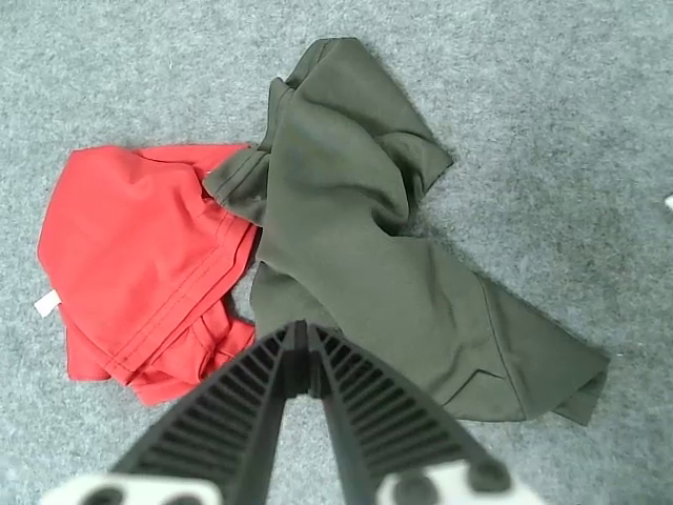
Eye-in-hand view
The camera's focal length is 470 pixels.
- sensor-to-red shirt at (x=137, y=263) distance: 32 cm
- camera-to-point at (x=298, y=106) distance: 30 cm
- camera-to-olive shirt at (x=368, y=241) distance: 26 cm
